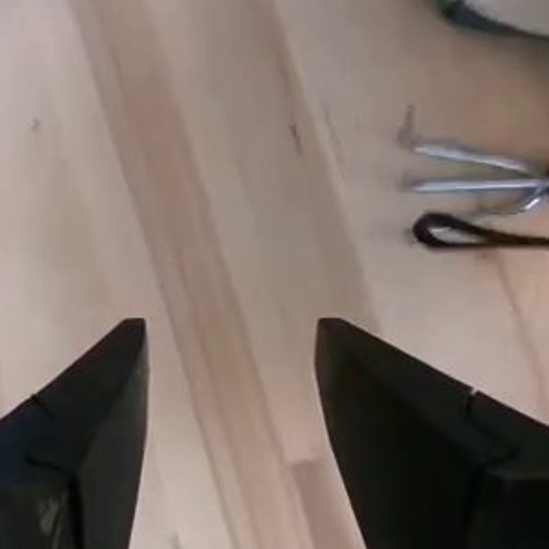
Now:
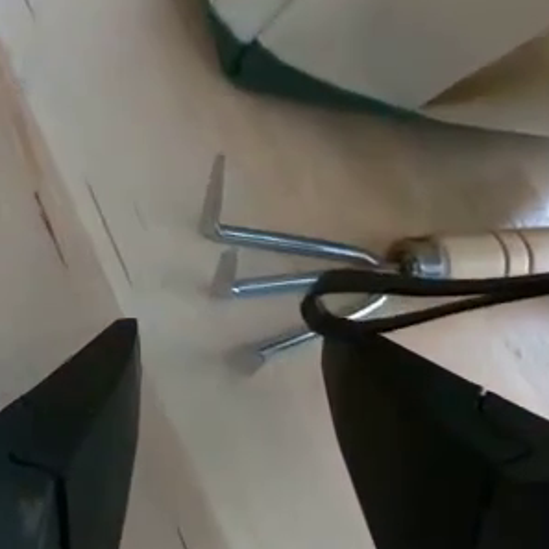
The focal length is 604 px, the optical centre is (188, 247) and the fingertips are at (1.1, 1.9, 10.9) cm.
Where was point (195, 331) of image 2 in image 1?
[389, 210]
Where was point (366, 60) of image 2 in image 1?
out of view
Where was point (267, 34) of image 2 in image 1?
out of view
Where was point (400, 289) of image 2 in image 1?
out of view
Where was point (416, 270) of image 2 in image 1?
out of view
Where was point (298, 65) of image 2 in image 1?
[499, 19]
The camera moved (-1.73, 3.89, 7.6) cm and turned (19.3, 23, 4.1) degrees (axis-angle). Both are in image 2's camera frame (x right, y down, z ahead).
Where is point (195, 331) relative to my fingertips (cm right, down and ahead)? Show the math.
Same point in image 1: (389, 210)
Lens distortion: small
With the camera's turn undone = (389, 210) rotated by (-19.3, -23, -4.1) degrees = (144, 412)
Shift in y = 412 − 331 = 81 px
Pixels from centre = 412 − 247 = 165 px
Depth = (focal length × move down − pixels from centre × move ahead) ÷ shift = (604 × 3.89 − 165 × 7.6) ÷ 81 = (2349.56 − 1254) ÷ 81 = 1095.56 ÷ 81 = 13.5 cm
Right of the camera = (x − centre x) × depth ÷ focal length = (195 − 188) × 13.5 ÷ 604 = 0.2 cm
Down from the camera = (y − centre y) × depth ÷ focal length = (331 − 247) × 13.5 ÷ 604 = 1.9 cm
Offset = (right, down, depth) − fingertips = (0.2, 1.9, 13.5) − (1.1, 1.9, 10.9) = (-0.9, 0.0, 2.6) cm
Would closing now pinch that exact spot? no
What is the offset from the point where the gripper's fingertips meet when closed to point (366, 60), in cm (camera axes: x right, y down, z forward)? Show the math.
Same point in image 1: out of view, so can't triangulate
Estimated depth ≈ 14.2 cm
Right of the camera = (x − centre x) × depth ÷ focal length = (366 − 188) × 14.2 ÷ 604 = 4.2 cm
Down from the camera = (y − centre y) × depth ÷ focal length = (60 − 247) × 14.2 ÷ 604 = -4.4 cm
Offset = (right, down, depth) − fingertips = (4.2, -4.4, 14.2) − (1.1, 1.9, 10.9) = (3.1, -6.3, 3.3) cm
Would closing now pinch that exact spot? no
